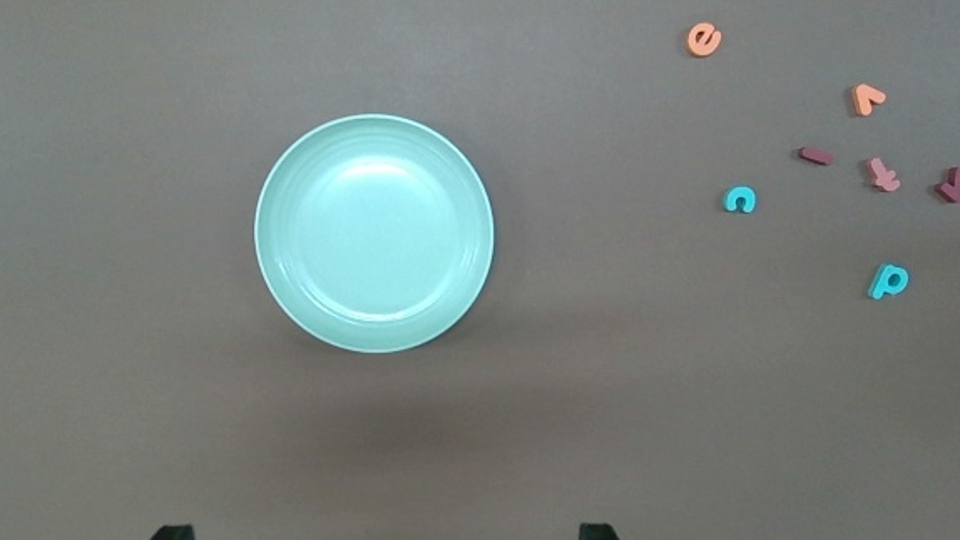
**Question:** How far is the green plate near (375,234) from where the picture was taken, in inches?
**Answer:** around 21.7in

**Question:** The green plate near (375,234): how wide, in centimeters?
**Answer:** around 19.6cm

